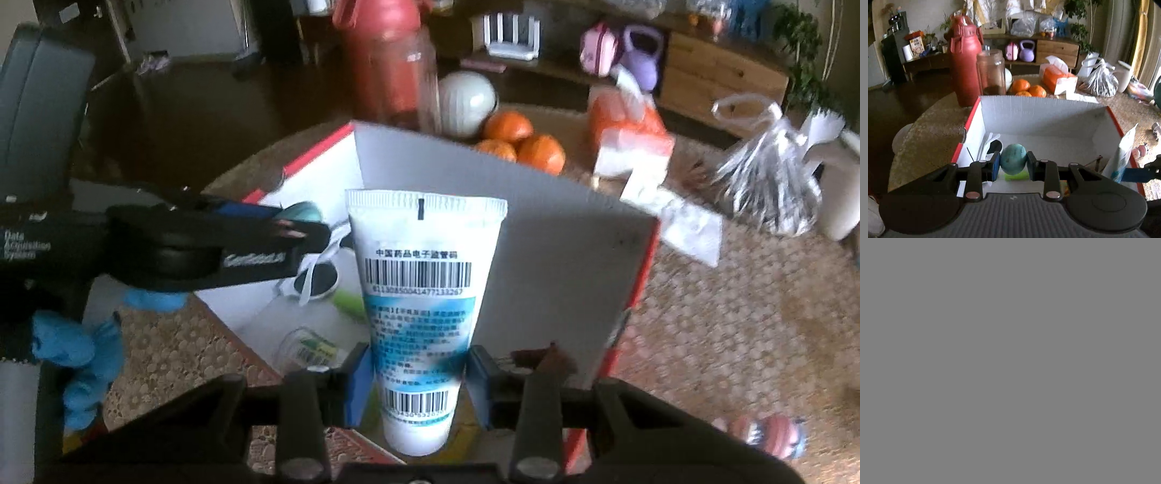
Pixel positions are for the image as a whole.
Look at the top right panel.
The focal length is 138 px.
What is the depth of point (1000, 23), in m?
1.411
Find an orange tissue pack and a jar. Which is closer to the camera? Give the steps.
Orange tissue pack: pixel (1056, 77), depth ≈ 41.8 cm
Jar: pixel (992, 73), depth ≈ 28.9 cm
Compare the depths: 28.9 < 41.8
Answer: jar
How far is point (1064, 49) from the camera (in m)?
1.326
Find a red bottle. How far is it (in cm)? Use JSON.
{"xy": [966, 60], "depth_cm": 29.7}
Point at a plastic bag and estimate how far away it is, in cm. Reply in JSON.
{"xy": [1102, 82], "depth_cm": 44.6}
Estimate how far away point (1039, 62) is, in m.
1.481
